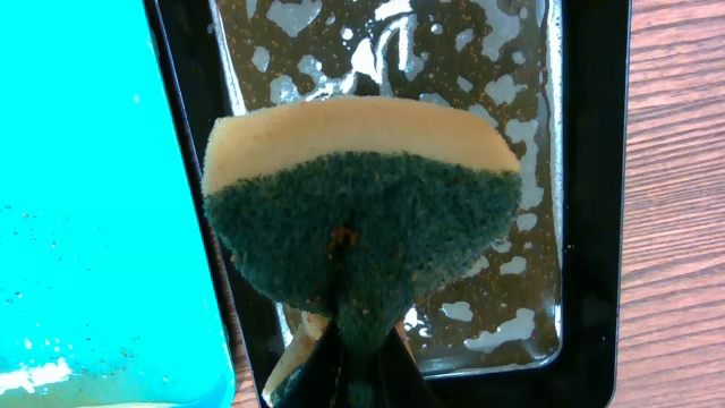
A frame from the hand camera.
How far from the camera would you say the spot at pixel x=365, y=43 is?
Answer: 0.185 m
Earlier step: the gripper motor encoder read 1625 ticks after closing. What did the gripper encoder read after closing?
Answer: 1625 ticks
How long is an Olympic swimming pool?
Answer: 50 metres
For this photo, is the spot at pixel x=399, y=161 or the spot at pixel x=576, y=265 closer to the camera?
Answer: the spot at pixel x=399, y=161
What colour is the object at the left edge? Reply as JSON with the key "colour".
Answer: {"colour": "turquoise"}
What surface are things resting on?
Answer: They are on a reddish-brown surface with a wood-grain look.
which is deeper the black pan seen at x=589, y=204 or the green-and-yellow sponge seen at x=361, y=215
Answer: the black pan
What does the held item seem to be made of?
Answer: It seems to be soft foam with a rough scouring layer.
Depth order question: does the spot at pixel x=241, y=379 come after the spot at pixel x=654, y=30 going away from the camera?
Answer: yes
